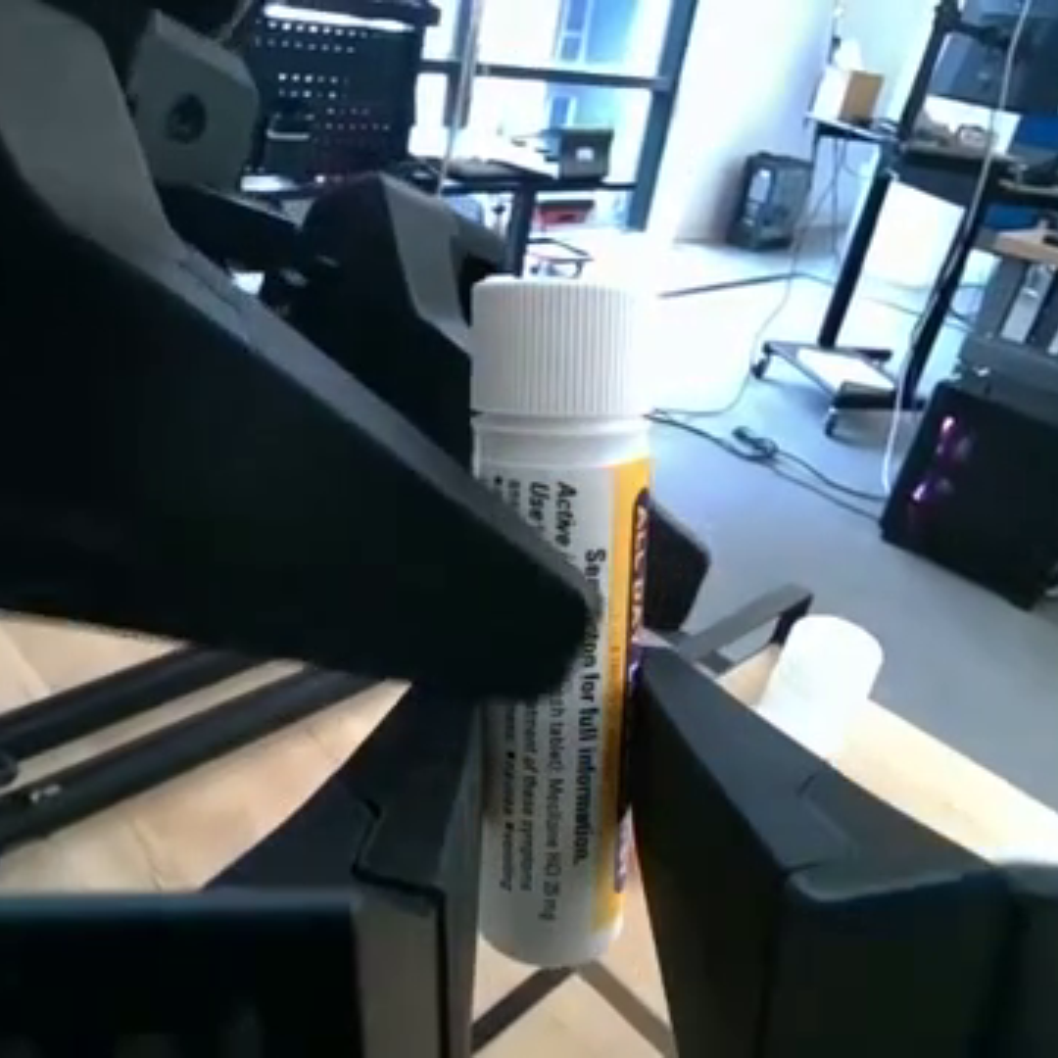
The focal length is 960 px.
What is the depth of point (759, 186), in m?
5.311
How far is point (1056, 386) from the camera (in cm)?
258.3
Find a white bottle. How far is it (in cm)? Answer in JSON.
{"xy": [556, 371], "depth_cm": 9.0}
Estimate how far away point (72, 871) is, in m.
0.446
